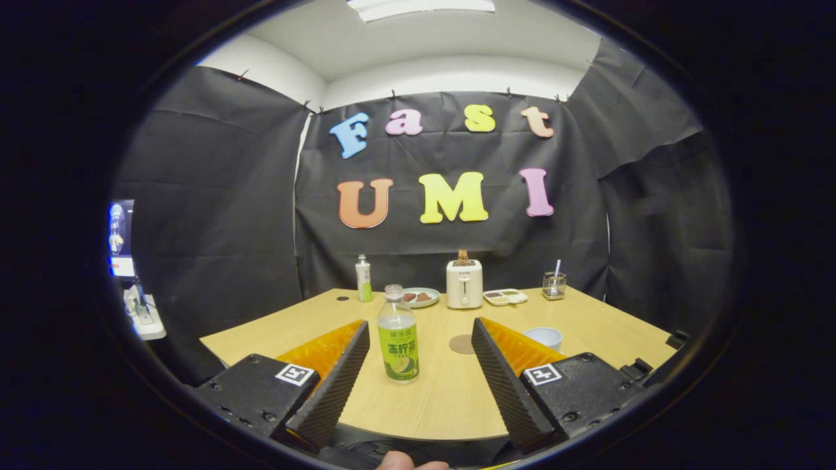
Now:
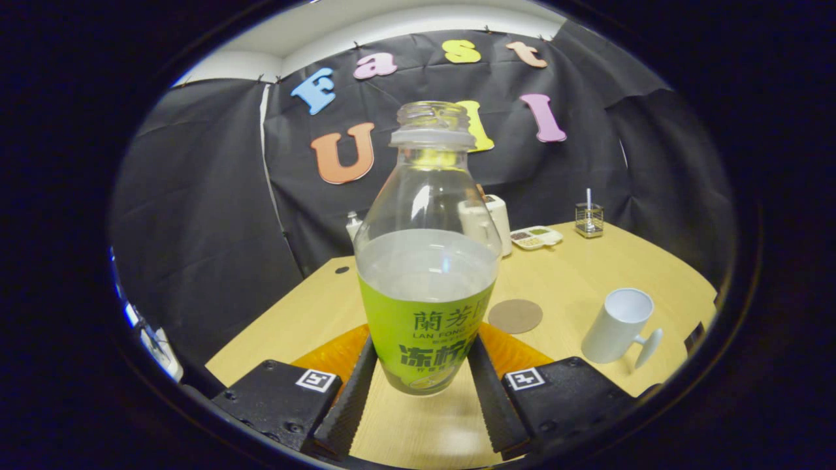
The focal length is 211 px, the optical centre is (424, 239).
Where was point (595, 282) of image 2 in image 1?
hidden
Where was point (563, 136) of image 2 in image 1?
[550, 210]
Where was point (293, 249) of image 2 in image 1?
[300, 273]
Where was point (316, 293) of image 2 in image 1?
[316, 310]
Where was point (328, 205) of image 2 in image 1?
[341, 244]
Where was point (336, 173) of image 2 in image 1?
[353, 218]
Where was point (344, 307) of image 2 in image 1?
[339, 324]
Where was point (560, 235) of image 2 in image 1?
[525, 297]
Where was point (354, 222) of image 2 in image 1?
[362, 263]
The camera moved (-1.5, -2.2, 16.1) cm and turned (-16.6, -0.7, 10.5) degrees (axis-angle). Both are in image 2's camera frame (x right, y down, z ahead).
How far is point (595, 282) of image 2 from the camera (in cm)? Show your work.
Same point in image 1: hidden, so can't triangulate
Estimated depth ≈ 31.6 cm
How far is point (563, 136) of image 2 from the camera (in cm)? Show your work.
Same point in image 1: (550, 210)
Lens distortion: too large to triangulate
Estimated depth ≈ 68.2 cm
